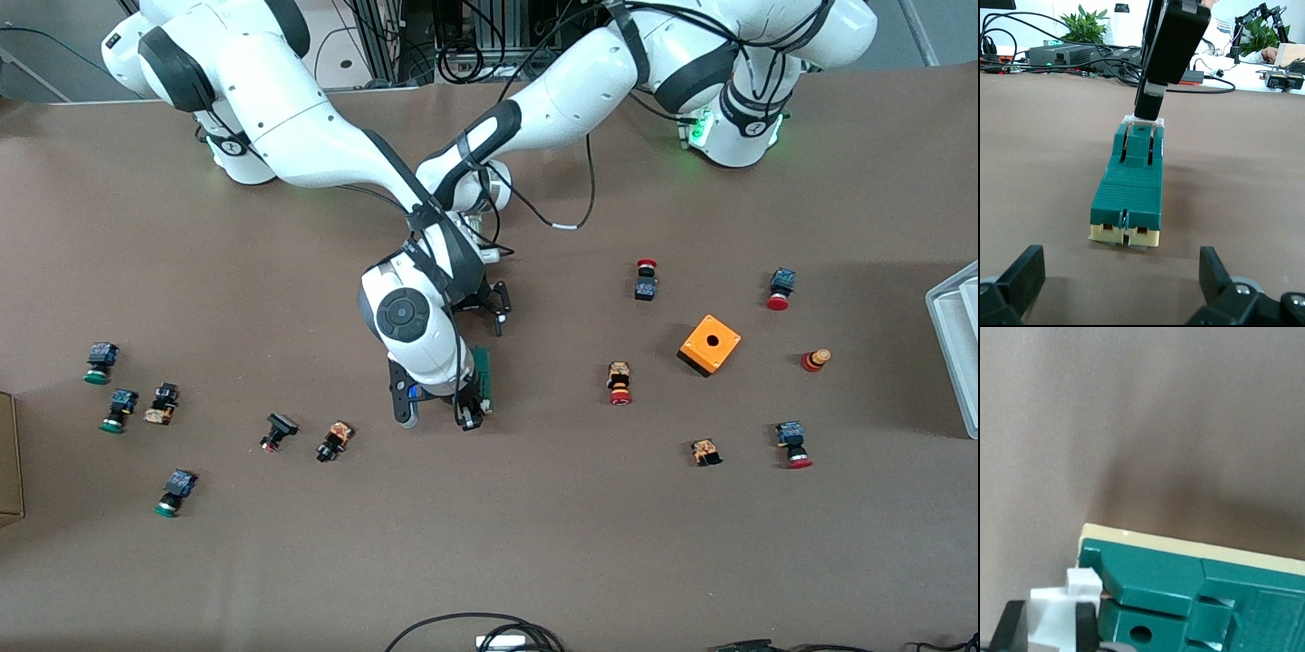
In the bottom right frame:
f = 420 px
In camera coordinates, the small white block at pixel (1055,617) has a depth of 6.2 in.
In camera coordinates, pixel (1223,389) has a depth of 6.9 in.
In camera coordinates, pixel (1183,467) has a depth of 7.3 in.
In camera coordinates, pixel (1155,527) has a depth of 7.7 in.
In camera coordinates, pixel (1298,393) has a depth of 7.0 in.
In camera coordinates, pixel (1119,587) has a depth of 6.2 in.
